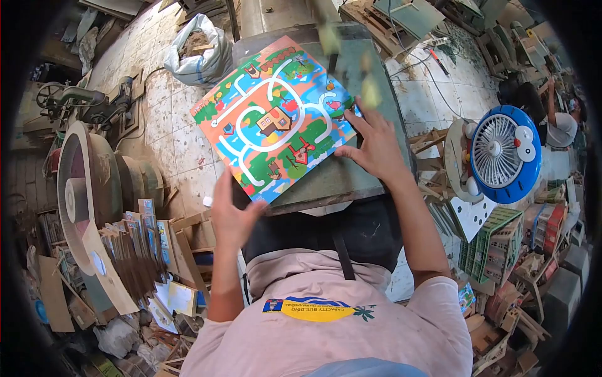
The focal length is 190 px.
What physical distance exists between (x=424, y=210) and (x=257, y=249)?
411 millimetres

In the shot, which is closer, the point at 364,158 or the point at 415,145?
the point at 364,158

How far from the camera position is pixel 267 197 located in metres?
0.39

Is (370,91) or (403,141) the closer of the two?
(370,91)

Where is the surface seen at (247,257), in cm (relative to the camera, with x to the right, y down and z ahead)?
(-15.9, 18.4, 51.0)

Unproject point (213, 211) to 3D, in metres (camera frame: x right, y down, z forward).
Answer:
(-0.174, 0.038, 0.346)

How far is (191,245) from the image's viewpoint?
3.094ft

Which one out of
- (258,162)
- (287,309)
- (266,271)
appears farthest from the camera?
(266,271)

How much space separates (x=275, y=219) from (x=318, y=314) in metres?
0.28

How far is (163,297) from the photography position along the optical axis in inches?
23.97

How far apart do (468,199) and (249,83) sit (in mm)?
659

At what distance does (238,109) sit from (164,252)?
24.81 inches

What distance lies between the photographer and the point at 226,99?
1.235 ft

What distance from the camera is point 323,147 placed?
377 mm

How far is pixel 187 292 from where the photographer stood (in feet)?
1.85

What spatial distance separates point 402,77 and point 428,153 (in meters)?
0.54

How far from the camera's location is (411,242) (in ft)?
1.09

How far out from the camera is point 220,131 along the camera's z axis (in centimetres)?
38.1

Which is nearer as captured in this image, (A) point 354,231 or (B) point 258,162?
(B) point 258,162

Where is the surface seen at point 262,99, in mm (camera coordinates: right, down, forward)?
(-88, -197, 373)

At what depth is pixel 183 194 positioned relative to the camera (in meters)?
1.10

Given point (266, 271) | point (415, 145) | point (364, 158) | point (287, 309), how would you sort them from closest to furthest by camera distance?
point (287, 309), point (364, 158), point (266, 271), point (415, 145)

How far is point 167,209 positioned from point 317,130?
3.987ft
